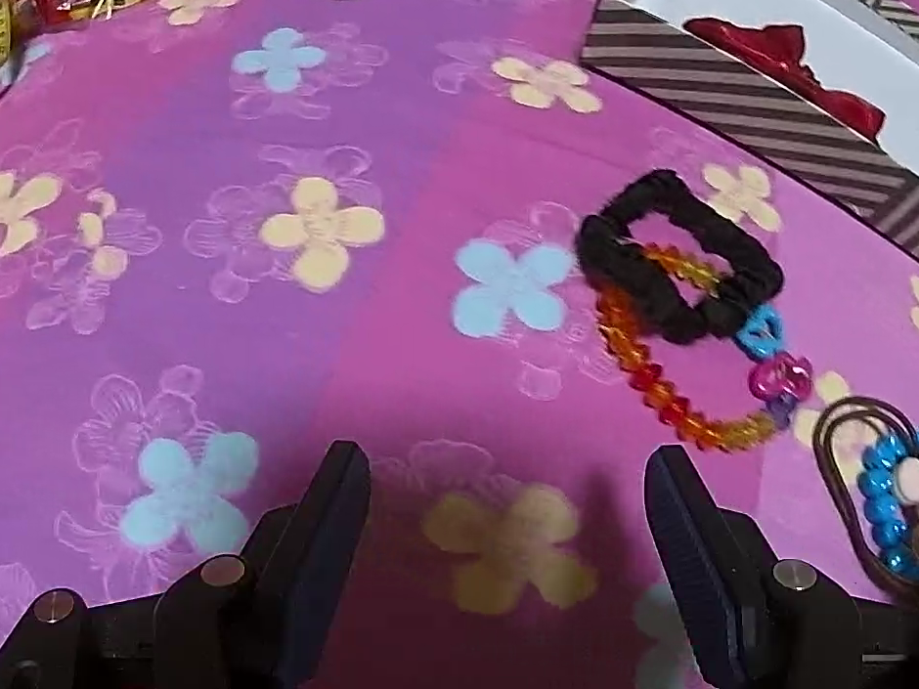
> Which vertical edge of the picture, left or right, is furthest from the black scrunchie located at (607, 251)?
left
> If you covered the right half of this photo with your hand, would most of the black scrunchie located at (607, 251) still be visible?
no
